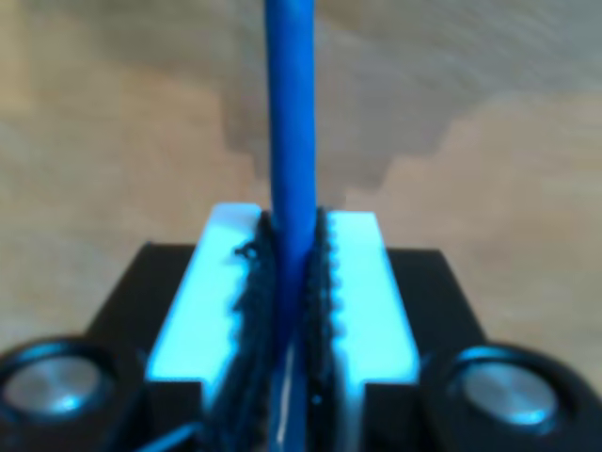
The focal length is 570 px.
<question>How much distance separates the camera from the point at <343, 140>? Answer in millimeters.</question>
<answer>165 millimeters</answer>
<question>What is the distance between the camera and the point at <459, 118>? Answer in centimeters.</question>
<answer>16.2 centimeters</answer>
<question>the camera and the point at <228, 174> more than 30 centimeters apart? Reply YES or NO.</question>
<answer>NO</answer>
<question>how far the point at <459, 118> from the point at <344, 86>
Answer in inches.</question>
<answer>1.3 inches</answer>
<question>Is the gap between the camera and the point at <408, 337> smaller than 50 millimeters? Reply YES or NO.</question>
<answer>NO</answer>
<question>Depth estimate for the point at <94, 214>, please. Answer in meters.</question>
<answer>0.177 meters</answer>
